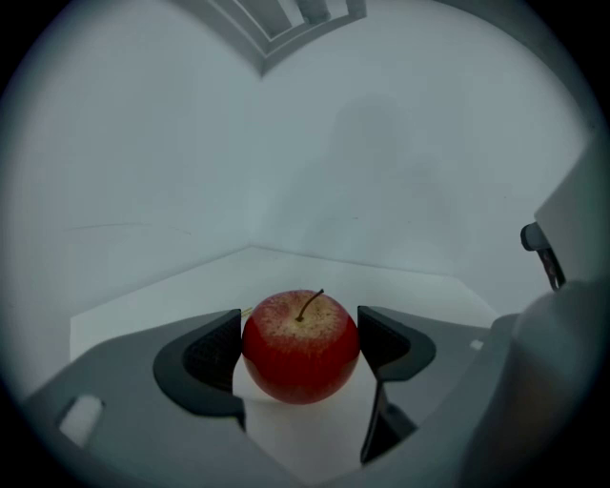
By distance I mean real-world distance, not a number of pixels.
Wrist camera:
Checking: how far is point (284, 364) from point (421, 227)? 0.518m
From this vantage point, how far off is point (224, 259)? 0.432m
Say whether point (421, 227) sits closer to the lens than point (261, 310) does. Write 1 for yes and 0 for no. 0
From where this photo was taken, how far away is point (288, 338)? 0.075m
At what distance from the camera does point (273, 279) appear? 0.340m
Estimate the real-world distance between point (359, 206) and point (288, 338). 0.444m
